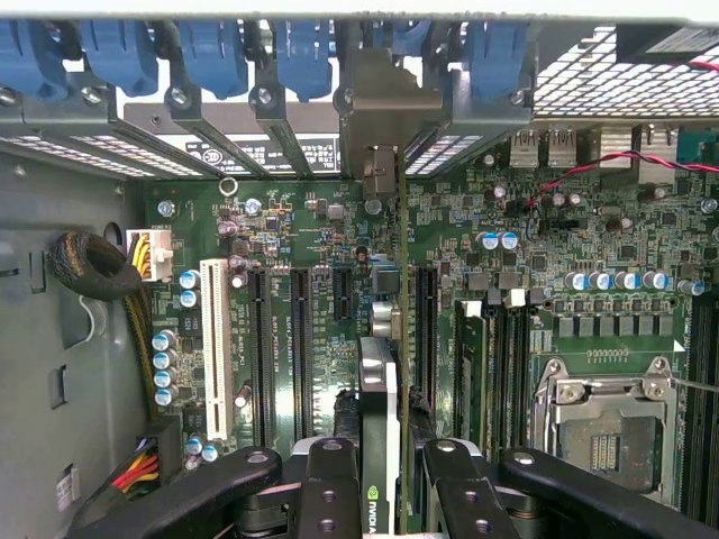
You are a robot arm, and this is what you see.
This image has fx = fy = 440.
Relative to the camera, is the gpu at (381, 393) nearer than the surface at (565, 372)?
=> yes
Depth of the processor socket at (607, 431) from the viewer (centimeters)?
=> around 22.8 centimeters
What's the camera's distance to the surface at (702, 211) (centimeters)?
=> around 22.3 centimeters
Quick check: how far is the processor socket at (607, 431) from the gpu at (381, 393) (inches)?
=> around 6.4 inches
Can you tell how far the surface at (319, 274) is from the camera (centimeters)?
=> around 21.8 centimeters
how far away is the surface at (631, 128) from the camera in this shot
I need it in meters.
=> around 0.190 meters
